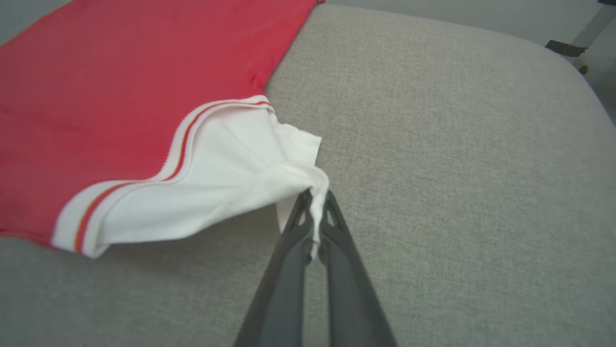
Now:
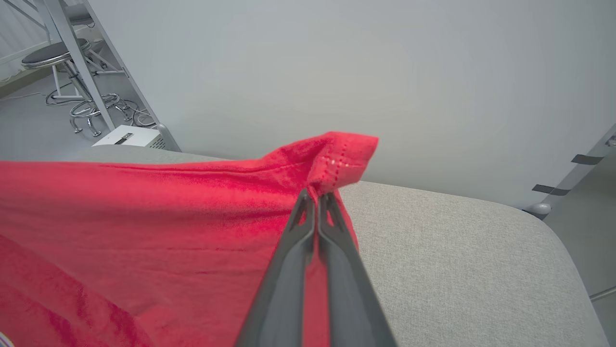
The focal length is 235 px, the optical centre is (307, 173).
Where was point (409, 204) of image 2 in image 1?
[413, 18]
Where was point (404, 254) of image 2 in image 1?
[407, 49]
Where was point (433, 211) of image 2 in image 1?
[443, 25]
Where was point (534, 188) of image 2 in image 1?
[546, 44]
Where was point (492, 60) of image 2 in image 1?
out of view
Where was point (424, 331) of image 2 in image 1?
[432, 110]
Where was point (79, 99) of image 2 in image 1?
out of view
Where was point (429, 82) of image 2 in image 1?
out of view
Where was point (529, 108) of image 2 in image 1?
out of view
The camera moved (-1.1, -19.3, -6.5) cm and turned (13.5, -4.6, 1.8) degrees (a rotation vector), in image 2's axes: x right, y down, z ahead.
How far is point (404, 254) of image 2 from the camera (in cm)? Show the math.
Match in image 1: (407, 49)
Lens distortion: small
With the camera's turn undone = (407, 49) rotated by (-13.5, 4.6, -1.8) degrees = (417, 107)
Shift in y = 107 - 254 = -147 px
Pixels from centre = 107 - 173 = -66 px
Depth = (focal length * move down - pixels from centre * move ahead) / shift = (235 * (-19.3) - (-66) * (-6.5)) / (-147) = (-4535.5 - 429) / (-147) = -4964.5 / (-147) = 33.8 cm
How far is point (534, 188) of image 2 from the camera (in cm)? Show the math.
Match in image 1: (546, 44)
Lens distortion: too large to triangulate
Depth by eye: about 50.2 cm
